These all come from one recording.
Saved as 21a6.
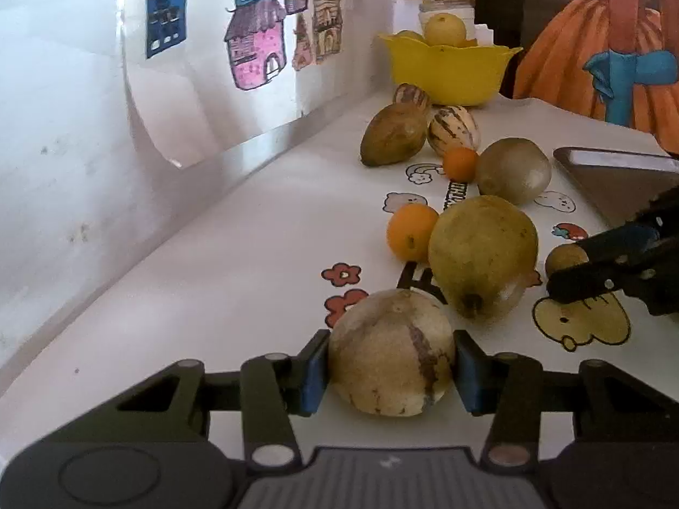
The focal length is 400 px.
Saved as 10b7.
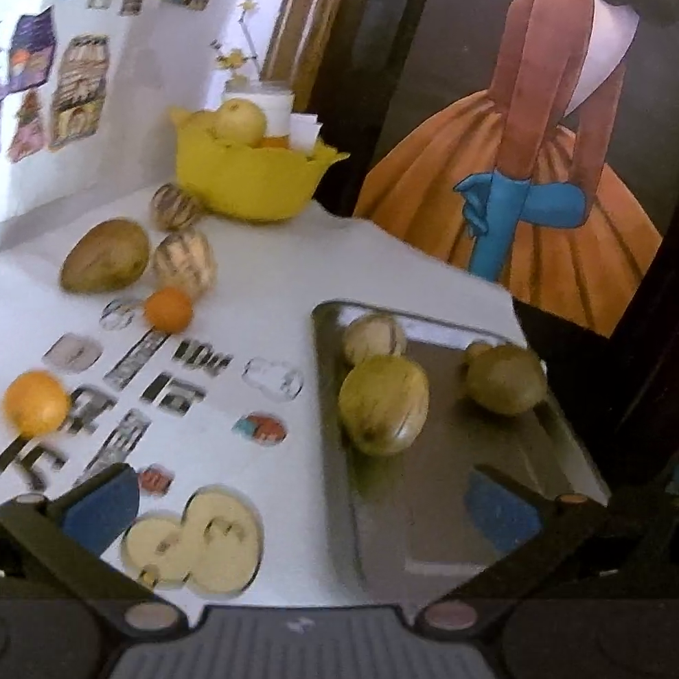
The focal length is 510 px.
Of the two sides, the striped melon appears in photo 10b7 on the left.
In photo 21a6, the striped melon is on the right.
